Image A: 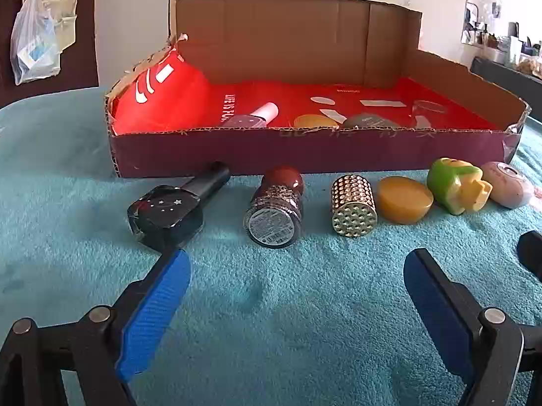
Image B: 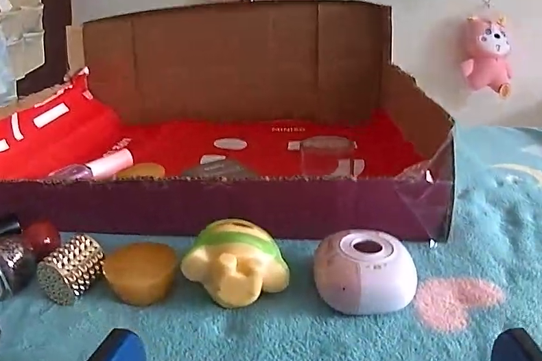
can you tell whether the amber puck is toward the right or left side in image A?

Right

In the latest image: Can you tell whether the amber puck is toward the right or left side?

Left

